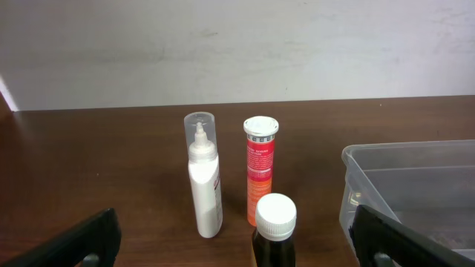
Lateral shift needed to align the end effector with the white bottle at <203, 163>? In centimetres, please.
3.4 left
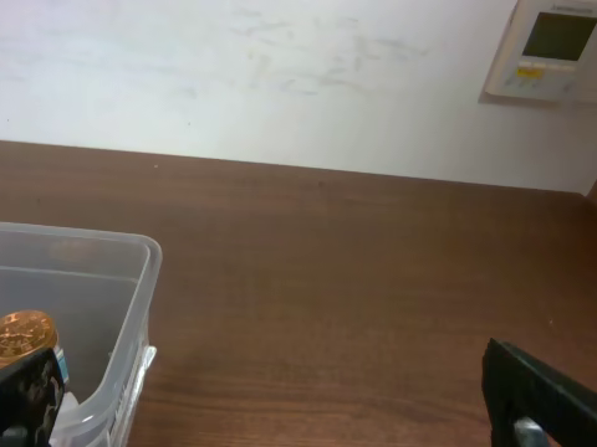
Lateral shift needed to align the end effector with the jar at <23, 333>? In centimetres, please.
13.8 left
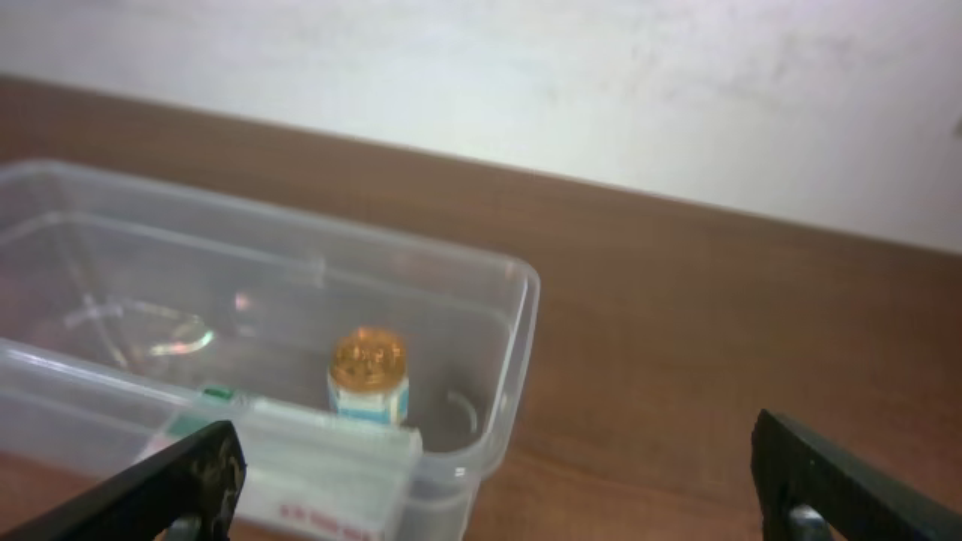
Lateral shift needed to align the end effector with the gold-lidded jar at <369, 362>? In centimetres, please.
5.6 left
